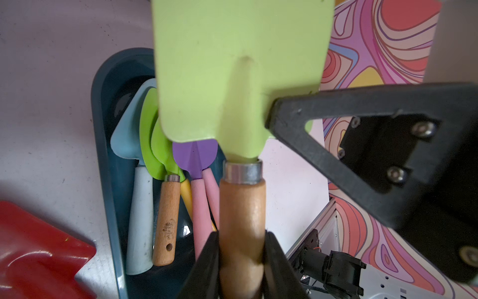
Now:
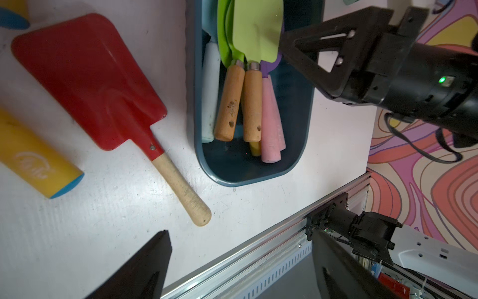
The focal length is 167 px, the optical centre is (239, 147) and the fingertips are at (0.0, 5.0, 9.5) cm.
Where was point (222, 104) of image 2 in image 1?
[158, 227]
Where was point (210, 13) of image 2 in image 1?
[133, 138]
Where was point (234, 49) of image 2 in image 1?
[166, 163]
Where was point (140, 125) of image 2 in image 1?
[60, 280]
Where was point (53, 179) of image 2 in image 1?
out of view
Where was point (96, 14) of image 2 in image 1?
out of view
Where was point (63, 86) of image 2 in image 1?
out of view
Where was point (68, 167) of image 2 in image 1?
out of view
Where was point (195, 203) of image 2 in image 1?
out of view
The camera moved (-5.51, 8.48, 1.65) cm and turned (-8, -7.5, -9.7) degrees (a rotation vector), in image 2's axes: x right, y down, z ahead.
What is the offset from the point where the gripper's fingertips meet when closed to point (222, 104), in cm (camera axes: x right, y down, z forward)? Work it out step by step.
Match in image 1: (158, 227)
Lens distortion: small, but non-square pixels can throw off triangulation
Depth ≈ 18.4 cm
Right of the camera ≈ -1.8 cm
Down from the camera ≈ -4.4 cm
Offset = (right, down, depth) - fingertips = (-1.8, -4.4, 18.4) - (0.0, 5.0, 9.5) = (-1.8, -9.4, 8.9) cm
Between the fingers? no
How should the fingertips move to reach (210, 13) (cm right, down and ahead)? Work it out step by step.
Match in image 1: (133, 138)
Lens distortion: small, but non-square pixels can throw off triangulation
Depth ≈ 17.8 cm
Right of the camera ≈ -3.1 cm
Down from the camera ≈ -13.4 cm
Offset = (right, down, depth) - fingertips = (-3.1, -13.4, 17.8) - (0.0, 5.0, 9.5) = (-3.1, -18.4, 8.3) cm
Between the fingers? no
